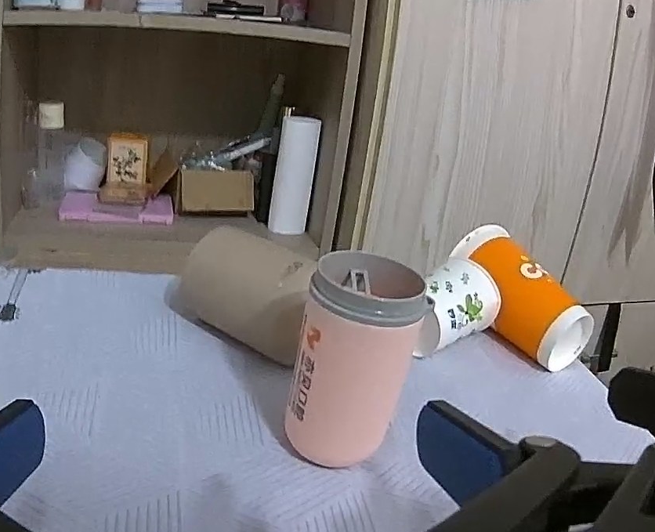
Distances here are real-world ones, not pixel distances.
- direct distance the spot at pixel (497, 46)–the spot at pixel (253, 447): 63 cm
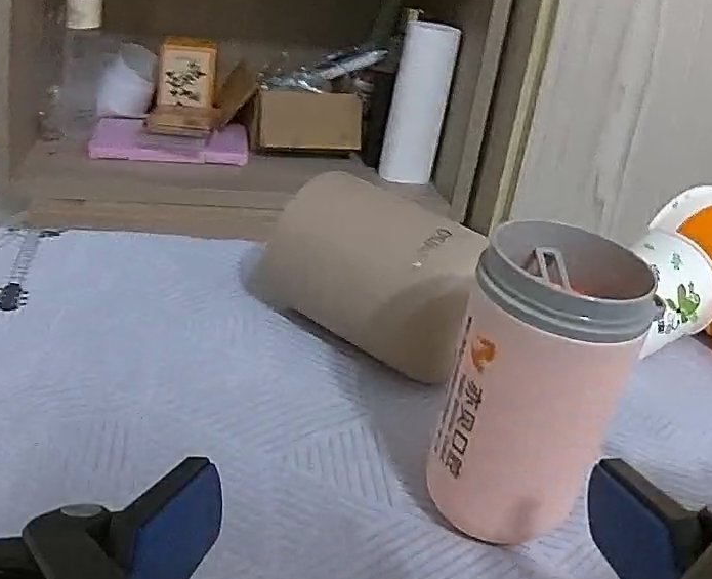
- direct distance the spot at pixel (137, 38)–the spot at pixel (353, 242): 68 cm
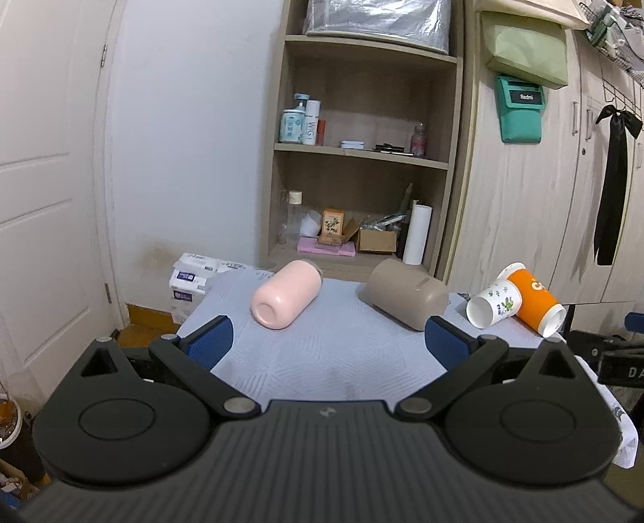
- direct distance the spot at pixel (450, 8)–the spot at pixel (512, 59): 26 cm
